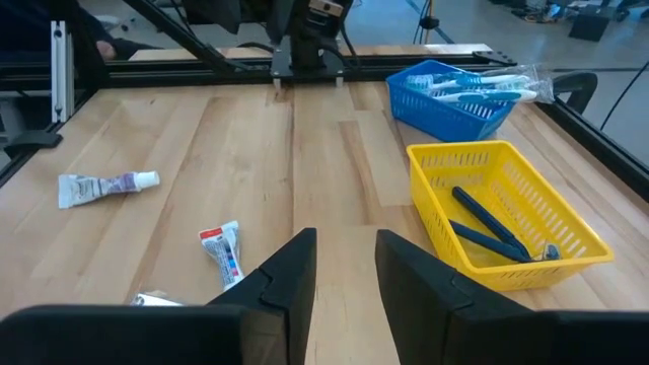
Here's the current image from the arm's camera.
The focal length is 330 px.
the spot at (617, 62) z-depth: 2773 millimeters
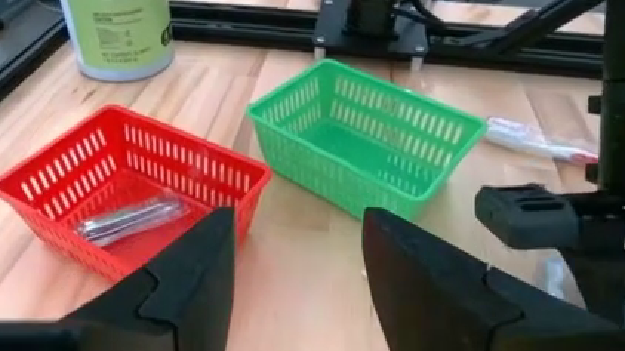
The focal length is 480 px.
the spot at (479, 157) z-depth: 435 millimeters
